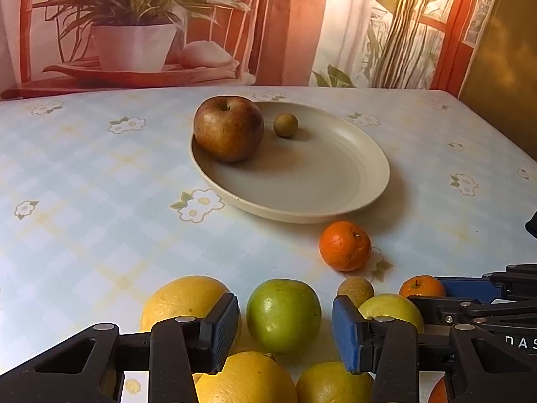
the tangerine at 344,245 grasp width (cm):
4.0
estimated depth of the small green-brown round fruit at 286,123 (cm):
40.1
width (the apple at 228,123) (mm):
65
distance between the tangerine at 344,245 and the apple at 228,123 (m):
0.147
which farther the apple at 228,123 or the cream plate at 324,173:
cream plate
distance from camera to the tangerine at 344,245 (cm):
26.9
